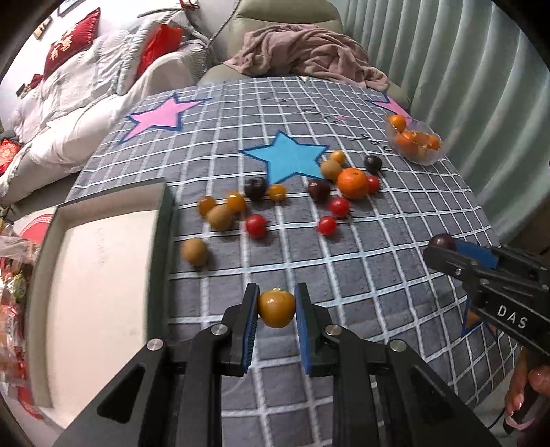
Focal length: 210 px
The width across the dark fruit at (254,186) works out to 2.4 cm.
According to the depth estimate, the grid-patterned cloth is 19.5 cm from the camera.
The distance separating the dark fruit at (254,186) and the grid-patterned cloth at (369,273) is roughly 14.8 cm.
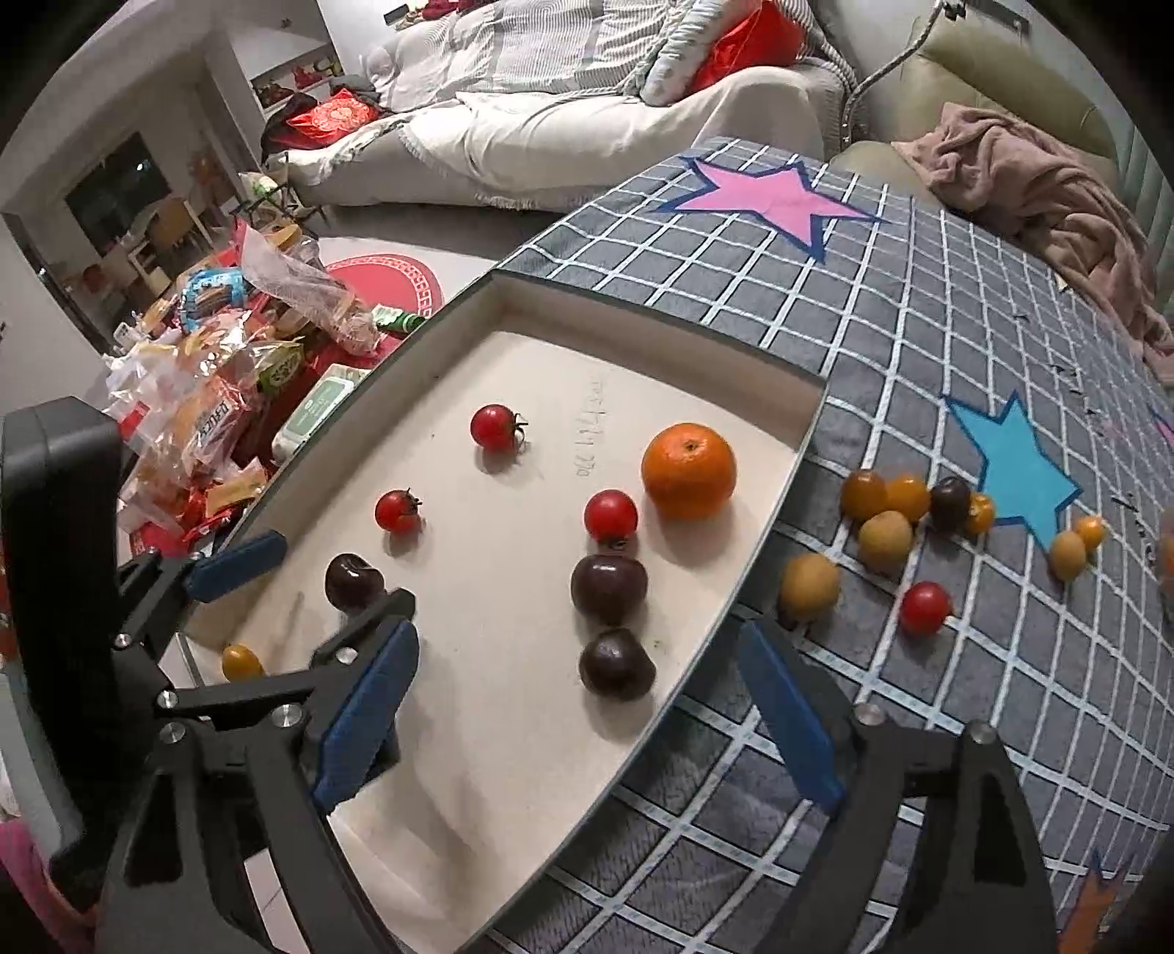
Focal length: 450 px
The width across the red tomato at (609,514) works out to 2.1 cm.
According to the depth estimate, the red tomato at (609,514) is 17.6 cm from the camera.
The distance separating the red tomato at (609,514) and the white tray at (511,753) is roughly 10.2 cm.
